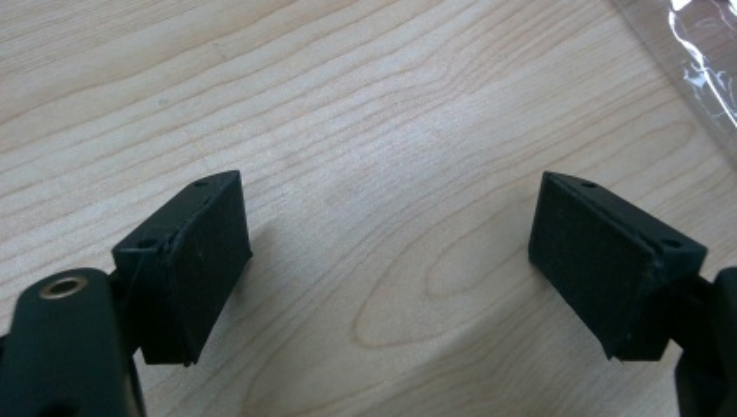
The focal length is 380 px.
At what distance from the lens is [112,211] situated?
0.348 ft

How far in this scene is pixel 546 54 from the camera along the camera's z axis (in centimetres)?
13.2

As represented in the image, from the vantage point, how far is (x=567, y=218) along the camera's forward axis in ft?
0.255

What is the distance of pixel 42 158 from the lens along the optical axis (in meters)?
0.112

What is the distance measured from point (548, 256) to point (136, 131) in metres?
0.123

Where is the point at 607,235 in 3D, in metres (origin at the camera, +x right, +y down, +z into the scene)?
(0.042, 0.005, 0.066)

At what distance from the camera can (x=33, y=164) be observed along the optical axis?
0.366 feet

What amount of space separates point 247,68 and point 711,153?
152 mm

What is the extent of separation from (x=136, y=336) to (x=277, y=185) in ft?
0.186

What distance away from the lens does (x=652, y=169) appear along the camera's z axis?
0.114 metres

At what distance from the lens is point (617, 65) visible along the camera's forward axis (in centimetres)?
13.1

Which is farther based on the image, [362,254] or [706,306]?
[362,254]

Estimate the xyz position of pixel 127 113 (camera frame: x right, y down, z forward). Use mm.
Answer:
(-77, -30, 119)

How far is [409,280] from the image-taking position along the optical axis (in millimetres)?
99

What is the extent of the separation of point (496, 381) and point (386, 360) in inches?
1.05

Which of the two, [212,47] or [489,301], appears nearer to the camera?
[489,301]

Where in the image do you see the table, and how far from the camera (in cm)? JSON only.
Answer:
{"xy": [348, 105], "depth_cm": 12.2}

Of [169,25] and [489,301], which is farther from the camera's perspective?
[169,25]
